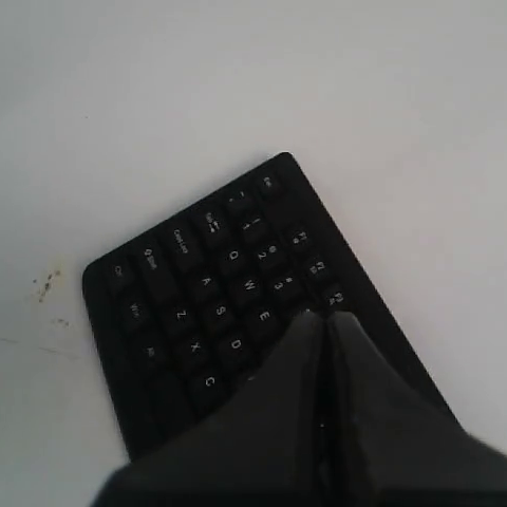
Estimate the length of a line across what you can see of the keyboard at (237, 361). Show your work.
Real size: about 14.3 cm
Edges: (121, 429), (371, 284)
Size in pixels = sqrt((371 - 121)^2 + (429 - 284)^2) = 289 px
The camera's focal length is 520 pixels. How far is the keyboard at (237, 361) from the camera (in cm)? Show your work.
Distance = focal length * real size / size in pixels = 520 * 14.3 / 289 = 25.7 cm
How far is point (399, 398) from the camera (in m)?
0.079
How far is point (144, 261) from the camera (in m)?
0.283
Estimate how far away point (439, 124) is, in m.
0.304
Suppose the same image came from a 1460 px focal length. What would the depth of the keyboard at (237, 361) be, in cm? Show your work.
Distance = focal length * real size / size in pixels = 1460 * 14.3 / 289 = 72.2 cm
